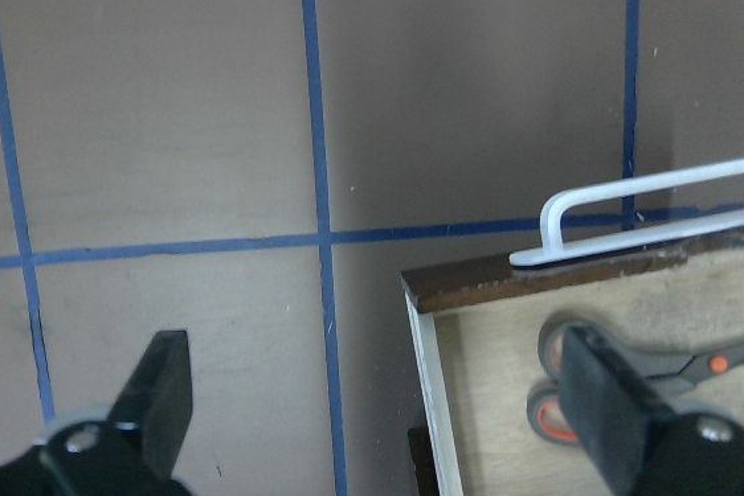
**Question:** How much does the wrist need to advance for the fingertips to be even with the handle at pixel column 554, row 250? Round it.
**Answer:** 0.18 m

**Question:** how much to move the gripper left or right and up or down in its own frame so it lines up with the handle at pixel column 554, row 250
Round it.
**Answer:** Right by 0.11 m, then down by 0.04 m

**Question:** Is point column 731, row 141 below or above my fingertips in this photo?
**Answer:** Above

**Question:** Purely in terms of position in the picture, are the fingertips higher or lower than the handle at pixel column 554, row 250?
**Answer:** Lower

